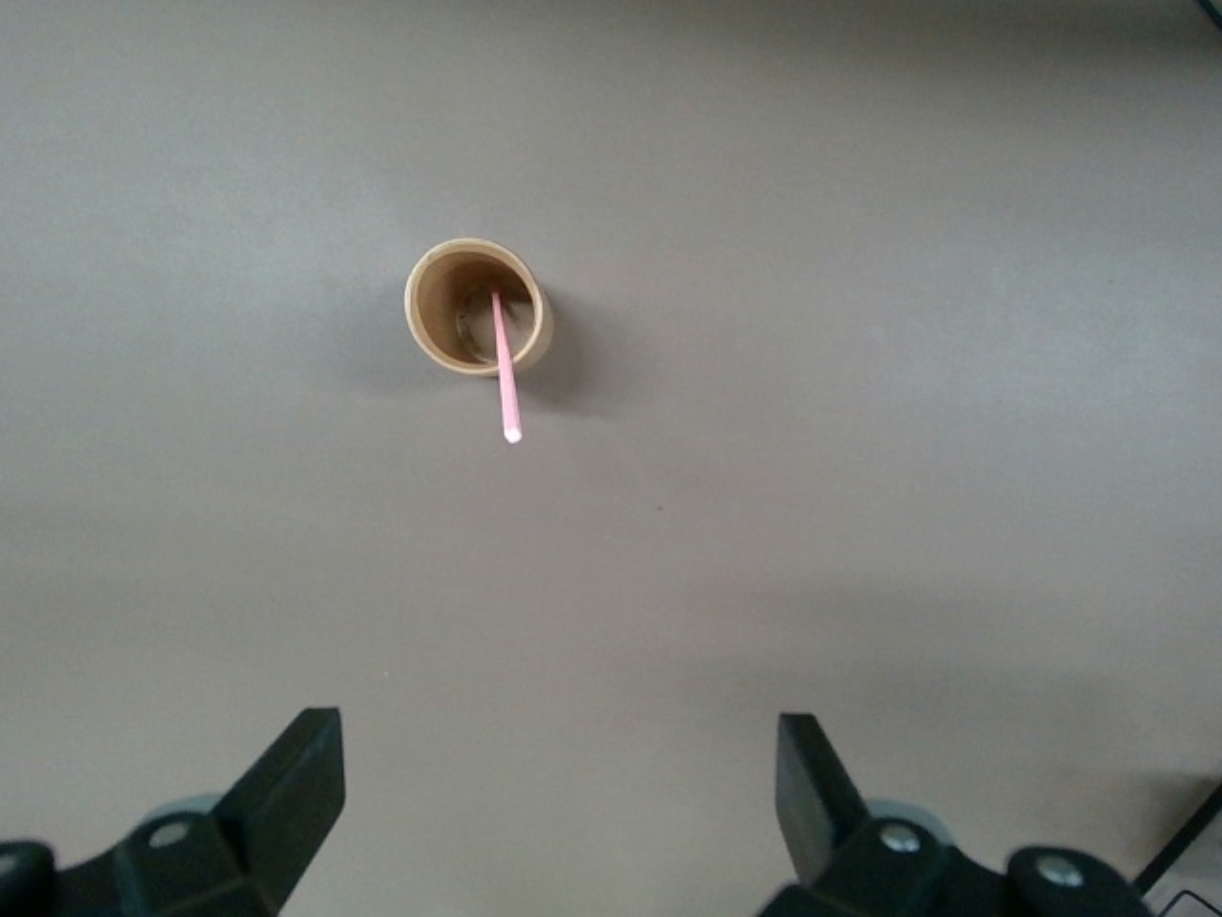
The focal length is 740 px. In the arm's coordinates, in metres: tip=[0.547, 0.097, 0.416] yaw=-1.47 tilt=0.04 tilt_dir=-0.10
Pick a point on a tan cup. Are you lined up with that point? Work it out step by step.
Tan cup: at (478, 300)
Going straight down, the gripper lands at: (592, 499)
Gap right in the image ≈ -0.082 m
Gap up in the image ≈ 0.150 m
Image right, in the arm's axes = (cos(yaw), sin(yaw)) = (cos(-1.47), sin(-1.47)) = (0.101, -0.995)
Image up, in the arm's axes = (-sin(yaw), cos(yaw)) = (0.995, 0.101)
Move = gap right × image right + gap up × image up = -0.082 × (0.101, -0.995) + 0.150 × (0.995, 0.101) = (0.141, 0.097) m
Goal = tip + move = (0.547, 0.097) + (0.141, 0.097) = (0.688, 0.194) m
Length of the move = √(0.141² + 0.097²) = 0.171 m
Lined up (within 0.02 m)? 0.171 ≥ 0.02, so no
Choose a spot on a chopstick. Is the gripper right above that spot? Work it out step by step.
Chopstick: at (505, 369)
Going straight down, the gripper lands at: (592, 499)
Gap right in the image ≈ -0.047 m
Gap up in the image ≈ 0.093 m
Image right, in the arm's axes = (cos(yaw), sin(yaw)) = (cos(-1.47), sin(-1.47)) = (0.101, -0.995)
Image up, in the arm's axes = (-sin(yaw), cos(yaw)) = (0.995, 0.101)
Move = gap right × image right + gap up × image up = -0.047 × (0.101, -0.995) + 0.093 × (0.995, 0.101) = (0.088, 0.056) m
Goal = tip + move = (0.547, 0.097) + (0.088, 0.056) = (0.635, 0.153) m
Length of the move = √(0.088² + 0.056²) = 0.104 m
Lined up (within 0.02 m)? 0.104 ≥ 0.02, so no
